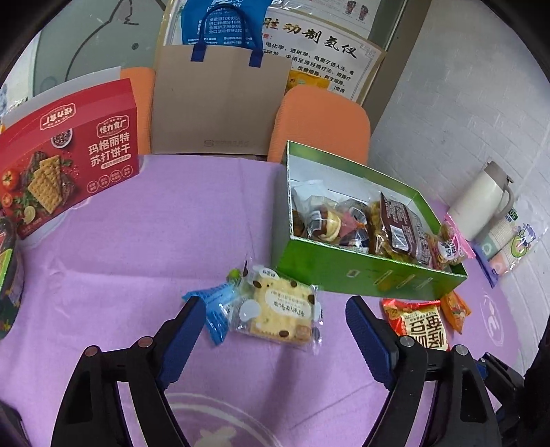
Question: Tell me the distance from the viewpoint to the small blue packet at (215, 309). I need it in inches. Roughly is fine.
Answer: 6 inches.

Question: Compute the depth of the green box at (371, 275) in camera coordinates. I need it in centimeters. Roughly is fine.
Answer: 19 centimeters.

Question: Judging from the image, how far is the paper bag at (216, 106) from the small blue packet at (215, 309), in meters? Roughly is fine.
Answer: Approximately 0.62 meters.

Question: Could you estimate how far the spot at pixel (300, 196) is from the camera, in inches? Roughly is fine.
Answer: I'd say 10 inches.

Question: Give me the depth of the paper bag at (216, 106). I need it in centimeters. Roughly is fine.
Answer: It's 54 centimeters away.

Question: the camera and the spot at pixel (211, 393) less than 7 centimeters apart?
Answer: Nope

